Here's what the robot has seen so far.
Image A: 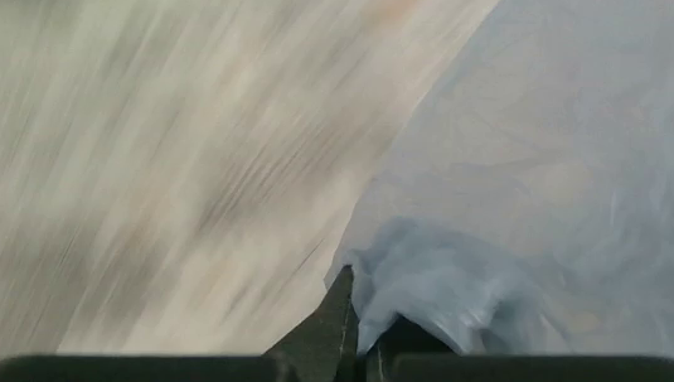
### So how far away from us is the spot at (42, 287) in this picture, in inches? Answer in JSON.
{"value_in": 12.9}

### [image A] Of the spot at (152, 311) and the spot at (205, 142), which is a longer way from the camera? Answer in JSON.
{"value": "spot at (205, 142)"}

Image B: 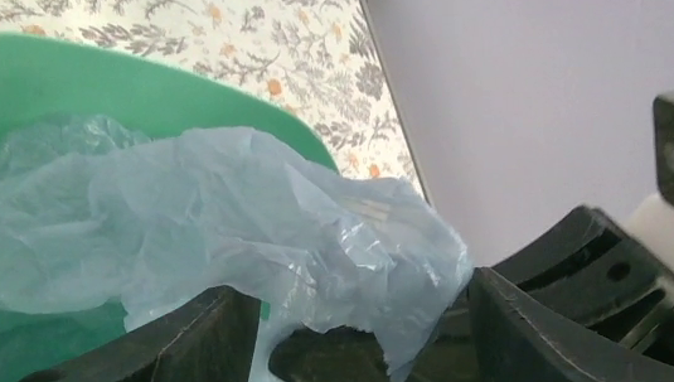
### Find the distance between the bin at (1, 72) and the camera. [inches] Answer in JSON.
{"value_in": 8.9}

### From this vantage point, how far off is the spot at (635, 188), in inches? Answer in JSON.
{"value_in": 25.4}

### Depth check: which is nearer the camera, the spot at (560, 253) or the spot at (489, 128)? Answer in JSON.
{"value": "spot at (560, 253)"}

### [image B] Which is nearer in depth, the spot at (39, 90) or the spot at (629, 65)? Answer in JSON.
{"value": "spot at (39, 90)"}

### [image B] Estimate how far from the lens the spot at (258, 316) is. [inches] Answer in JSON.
{"value_in": 5.9}

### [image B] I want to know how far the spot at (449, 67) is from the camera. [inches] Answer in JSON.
{"value_in": 31.8}

